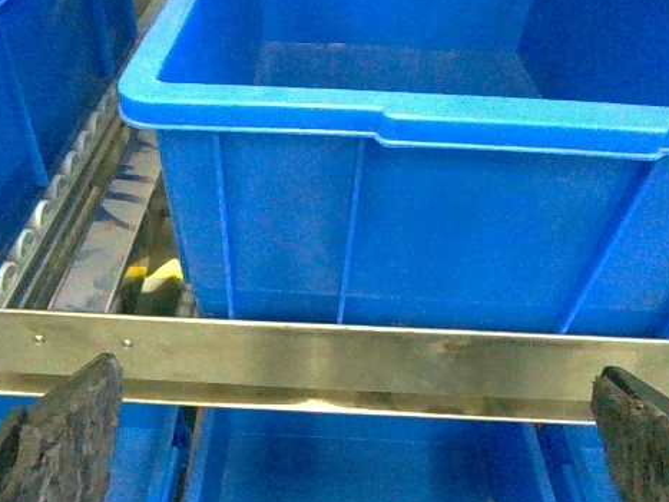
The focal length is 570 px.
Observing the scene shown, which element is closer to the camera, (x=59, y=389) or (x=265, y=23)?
(x=59, y=389)

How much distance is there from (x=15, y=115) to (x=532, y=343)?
0.370 metres

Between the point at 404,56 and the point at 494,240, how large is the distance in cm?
45.8

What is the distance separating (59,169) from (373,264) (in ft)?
0.923

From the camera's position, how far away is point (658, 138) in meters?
0.244

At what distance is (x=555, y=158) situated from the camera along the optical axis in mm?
263

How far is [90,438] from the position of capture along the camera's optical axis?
8.6 cm

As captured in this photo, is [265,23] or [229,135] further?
[265,23]

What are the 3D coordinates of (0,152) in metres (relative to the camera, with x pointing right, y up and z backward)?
(-0.230, 0.068, -0.377)

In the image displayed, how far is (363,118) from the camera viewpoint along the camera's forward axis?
241mm

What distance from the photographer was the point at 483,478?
86.1 cm

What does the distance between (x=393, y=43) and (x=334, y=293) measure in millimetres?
483

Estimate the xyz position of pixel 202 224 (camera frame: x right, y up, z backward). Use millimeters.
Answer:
(-70, 14, -298)

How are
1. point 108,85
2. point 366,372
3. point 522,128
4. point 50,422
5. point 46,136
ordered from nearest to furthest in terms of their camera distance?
point 50,422
point 522,128
point 366,372
point 46,136
point 108,85

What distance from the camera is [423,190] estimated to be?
0.278m

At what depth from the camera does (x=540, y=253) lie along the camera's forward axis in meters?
0.311

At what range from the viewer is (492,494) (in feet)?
2.746

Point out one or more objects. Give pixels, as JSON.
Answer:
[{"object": "metal rail", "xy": [300, 359]}]
